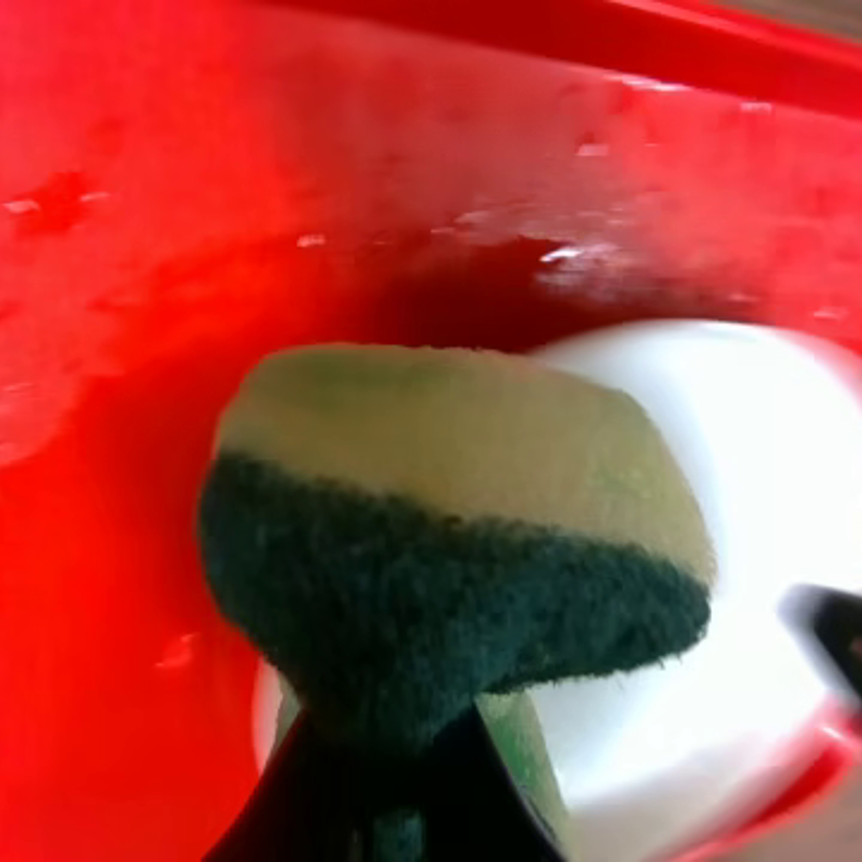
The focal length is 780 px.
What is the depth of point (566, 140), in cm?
18.1
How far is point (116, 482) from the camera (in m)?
0.164
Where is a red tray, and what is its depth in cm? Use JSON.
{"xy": [39, 202], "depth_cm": 13.9}
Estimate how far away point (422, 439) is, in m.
0.079
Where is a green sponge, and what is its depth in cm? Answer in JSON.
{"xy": [458, 549], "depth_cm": 7.0}
